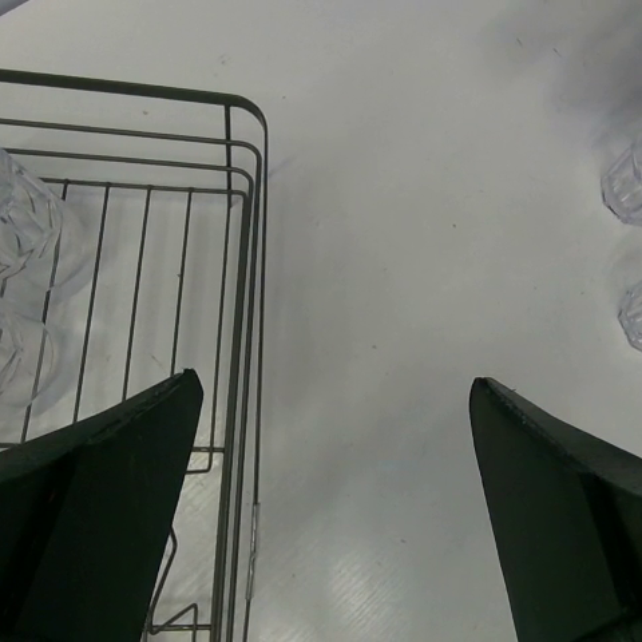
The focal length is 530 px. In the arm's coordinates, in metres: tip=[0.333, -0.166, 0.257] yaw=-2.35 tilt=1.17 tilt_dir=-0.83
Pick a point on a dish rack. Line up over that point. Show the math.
Dish rack: pixel (166, 301)
Going straight down, the gripper lands at: (307, 440)
Gap right in the picture ≈ -0.110 m
Gap up in the picture ≈ 0.099 m
Picture right, in the arm's axes = (cos(yaw), sin(yaw)) = (cos(-2.35), sin(-2.35)) = (-0.703, -0.711)
Picture up, in the arm's axes = (-sin(yaw), cos(yaw)) = (0.711, -0.703)
Move = gap right * picture right + gap up * picture up = -0.110 * (-0.703, -0.711) + 0.099 * (0.711, -0.703) = (0.148, 0.009) m
Goal = tip + move = (0.333, -0.166) + (0.148, 0.009) = (0.481, -0.157) m
Length of the move = sqrt(0.148^2 + 0.009^2) = 0.148 m
Lined up before the move (within 0.02 m)? 0.148 >= 0.02, so no
